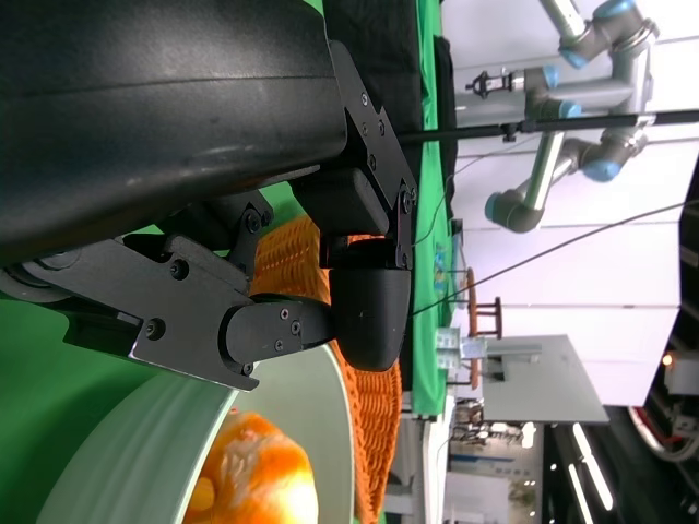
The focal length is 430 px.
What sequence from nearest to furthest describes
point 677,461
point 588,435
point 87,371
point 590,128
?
point 87,371, point 590,128, point 677,461, point 588,435

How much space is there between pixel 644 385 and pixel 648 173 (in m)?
1.20

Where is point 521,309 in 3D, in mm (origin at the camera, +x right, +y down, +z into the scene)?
(822, 232, 2124)

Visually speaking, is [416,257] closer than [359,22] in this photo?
No

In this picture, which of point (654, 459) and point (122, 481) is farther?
point (654, 459)

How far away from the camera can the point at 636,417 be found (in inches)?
193.30

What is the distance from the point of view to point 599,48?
1.35 metres

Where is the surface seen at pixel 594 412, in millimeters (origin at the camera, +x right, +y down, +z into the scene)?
(712, 447, 1261)

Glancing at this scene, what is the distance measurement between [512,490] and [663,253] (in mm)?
4838

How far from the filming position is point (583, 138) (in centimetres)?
154.2

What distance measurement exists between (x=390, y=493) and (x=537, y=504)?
17.109 feet

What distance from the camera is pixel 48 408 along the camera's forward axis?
0.595 feet

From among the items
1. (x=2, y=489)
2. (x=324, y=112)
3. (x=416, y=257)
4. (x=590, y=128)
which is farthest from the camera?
(x=416, y=257)

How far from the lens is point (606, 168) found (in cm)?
145.7

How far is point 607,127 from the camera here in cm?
78.7

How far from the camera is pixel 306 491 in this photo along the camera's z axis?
6.26 inches

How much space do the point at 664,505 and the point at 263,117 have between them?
620.3 cm

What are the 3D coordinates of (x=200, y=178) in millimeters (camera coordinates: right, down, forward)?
(-24, -13, 65)

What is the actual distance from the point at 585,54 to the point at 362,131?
1590 millimetres

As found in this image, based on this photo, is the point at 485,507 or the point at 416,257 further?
the point at 485,507

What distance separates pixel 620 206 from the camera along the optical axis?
1768mm

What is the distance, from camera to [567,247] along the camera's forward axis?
190.4 centimetres

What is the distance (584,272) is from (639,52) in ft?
3.12
